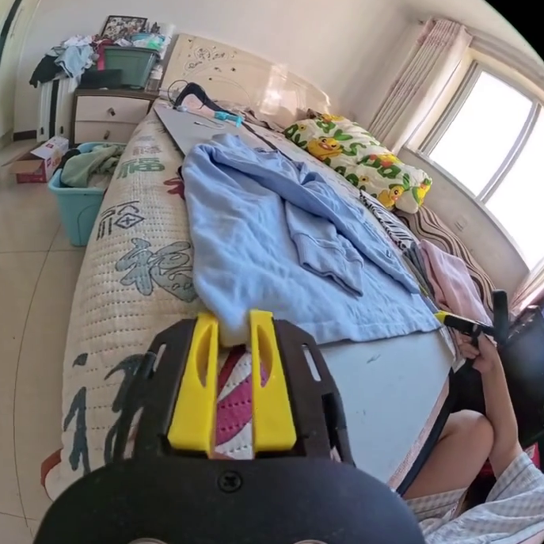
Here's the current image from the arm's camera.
<question>The spot at pixel x=343, y=262: more than 0.6 meters from the lens or not?</question>
<answer>no</answer>
<question>does the spot at pixel x=283, y=294 sit closer to the lens than the spot at pixel x=322, y=252 does</question>
<answer>yes</answer>
<question>Can you see whether the spot at pixel x=134, y=317 or the spot at pixel x=365, y=370 is farther from the camera?</question>
<answer>spot at pixel x=365, y=370</answer>
<question>From the camera's viewpoint, is the spot at pixel x=102, y=308 closer in than the spot at pixel x=247, y=274?</question>
<answer>yes</answer>
